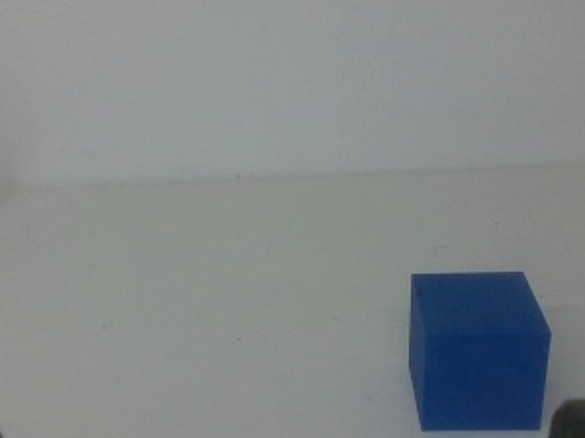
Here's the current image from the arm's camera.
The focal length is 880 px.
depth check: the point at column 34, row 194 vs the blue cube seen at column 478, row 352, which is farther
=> the point at column 34, row 194
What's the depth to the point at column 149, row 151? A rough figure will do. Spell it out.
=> twenty-five inches
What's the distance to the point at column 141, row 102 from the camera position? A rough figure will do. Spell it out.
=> twenty-five inches
